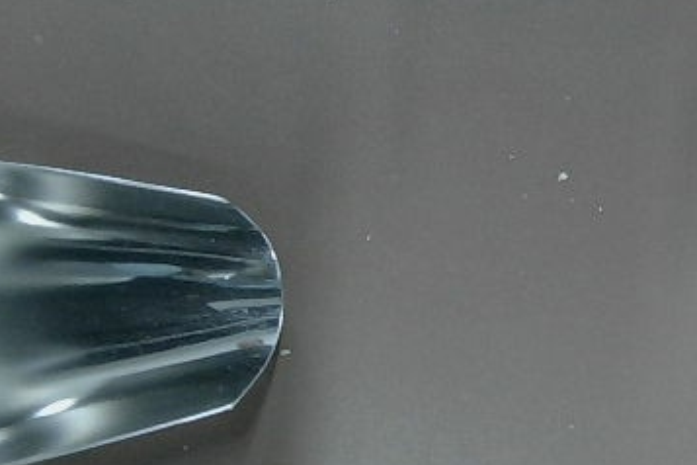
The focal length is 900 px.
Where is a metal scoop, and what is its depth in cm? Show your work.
Location: (47, 313)
Edges: (69, 172), (69, 452)
Size in the image = 452 - 172 = 280 px
Physical size ≈ 8.9 cm
Distance from the camera = focal length * physical size / size in the image = 900 * 8.9 / 280 = 28.6 cm
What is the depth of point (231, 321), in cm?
31.0
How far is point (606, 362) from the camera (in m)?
0.322
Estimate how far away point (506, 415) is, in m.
0.321
